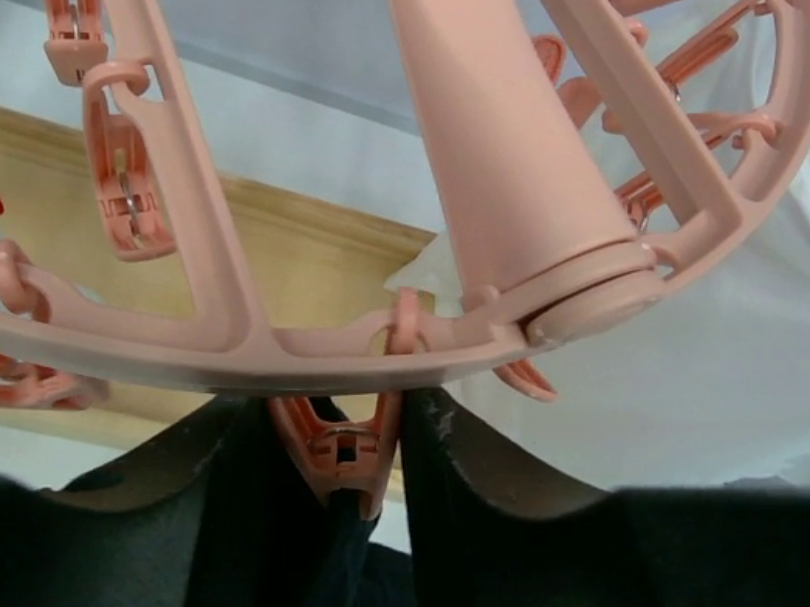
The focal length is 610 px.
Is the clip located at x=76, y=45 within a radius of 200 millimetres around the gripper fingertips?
Yes
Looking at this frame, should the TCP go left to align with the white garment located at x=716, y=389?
No
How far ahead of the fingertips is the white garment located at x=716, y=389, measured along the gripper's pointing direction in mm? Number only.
62
